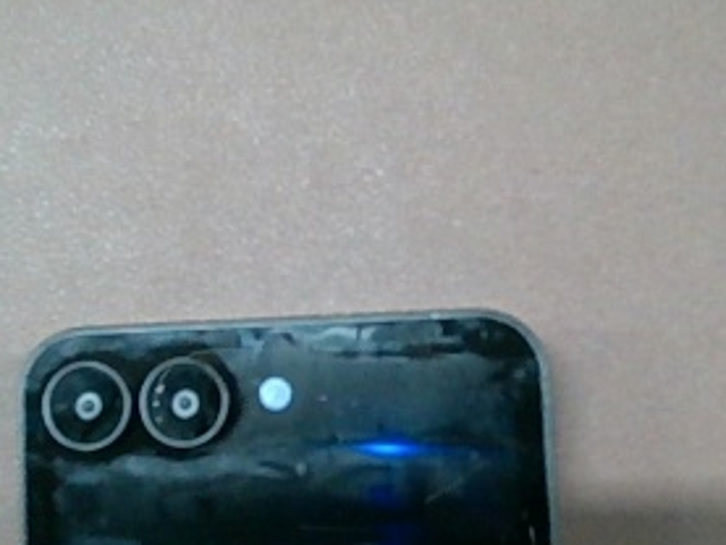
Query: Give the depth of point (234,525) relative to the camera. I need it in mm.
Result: 133
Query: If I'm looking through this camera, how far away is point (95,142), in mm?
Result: 157
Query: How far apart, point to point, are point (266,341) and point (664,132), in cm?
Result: 6.6
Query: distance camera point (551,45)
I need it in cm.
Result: 15.3
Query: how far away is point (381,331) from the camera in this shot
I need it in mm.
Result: 136
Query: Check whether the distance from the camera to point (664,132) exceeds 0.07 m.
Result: yes
